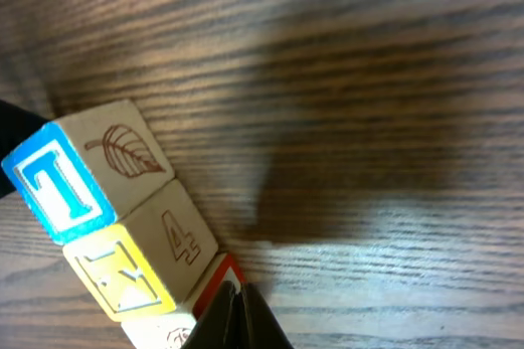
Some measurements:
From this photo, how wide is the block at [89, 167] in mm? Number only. 29
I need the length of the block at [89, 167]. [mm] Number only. 42
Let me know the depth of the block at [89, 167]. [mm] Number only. 83
